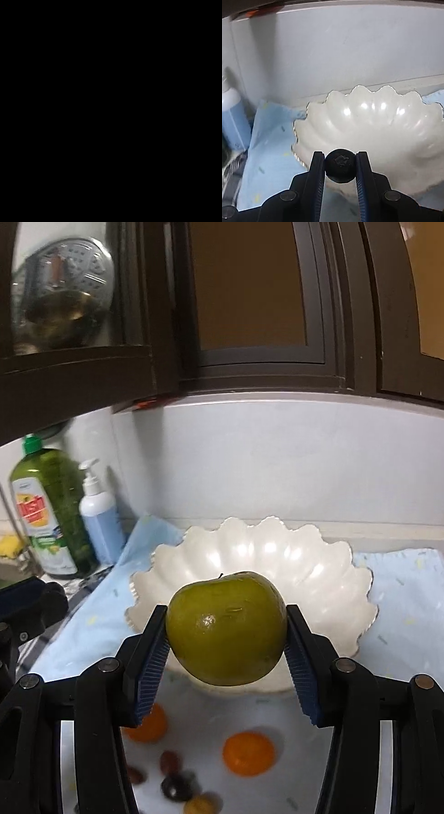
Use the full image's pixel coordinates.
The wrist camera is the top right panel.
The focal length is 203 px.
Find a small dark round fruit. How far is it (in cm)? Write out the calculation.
Position in the image: (340, 166)
Edges: (340, 148), (340, 183)
Size in the image = 183 - 148 = 35 px
Actual size ~ 2.2 cm
Depth = focal length * actual size / size in the image = 203 * 2.2 / 35 = 12.8 cm
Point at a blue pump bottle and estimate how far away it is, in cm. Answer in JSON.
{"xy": [228, 109], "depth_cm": 31.5}
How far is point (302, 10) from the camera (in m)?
0.337
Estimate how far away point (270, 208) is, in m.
0.065
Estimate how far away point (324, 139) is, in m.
0.378
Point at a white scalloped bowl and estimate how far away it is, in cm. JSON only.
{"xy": [375, 122], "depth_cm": 42.1}
